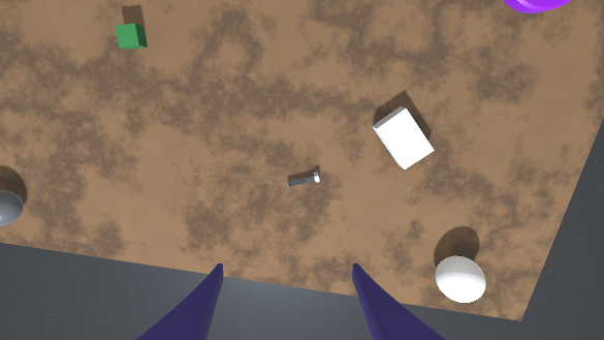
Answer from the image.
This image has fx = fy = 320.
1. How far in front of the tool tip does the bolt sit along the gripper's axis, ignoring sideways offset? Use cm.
25.7 centimeters
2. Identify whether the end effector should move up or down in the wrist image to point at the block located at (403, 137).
Up
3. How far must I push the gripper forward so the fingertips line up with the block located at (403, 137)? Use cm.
24.3 centimeters
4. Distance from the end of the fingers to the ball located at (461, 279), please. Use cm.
33.8 centimeters
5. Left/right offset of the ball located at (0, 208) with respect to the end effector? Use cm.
35.5 centimeters left
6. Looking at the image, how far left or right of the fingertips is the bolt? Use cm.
2.7 centimeters right
